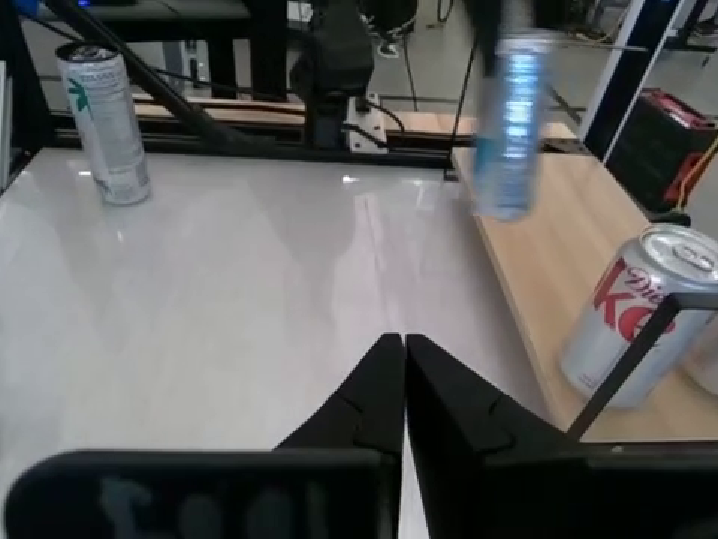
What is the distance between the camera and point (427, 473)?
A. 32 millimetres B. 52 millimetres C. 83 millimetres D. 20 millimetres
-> C. 83 millimetres
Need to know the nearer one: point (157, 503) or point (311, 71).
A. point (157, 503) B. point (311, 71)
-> A. point (157, 503)
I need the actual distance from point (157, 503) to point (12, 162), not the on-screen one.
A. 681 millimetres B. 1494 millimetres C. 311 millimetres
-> A. 681 millimetres
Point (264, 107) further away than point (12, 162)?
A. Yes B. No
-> A. Yes
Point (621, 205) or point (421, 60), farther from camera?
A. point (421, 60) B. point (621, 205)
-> A. point (421, 60)
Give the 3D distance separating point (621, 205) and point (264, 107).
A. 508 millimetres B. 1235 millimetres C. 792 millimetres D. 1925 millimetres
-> A. 508 millimetres
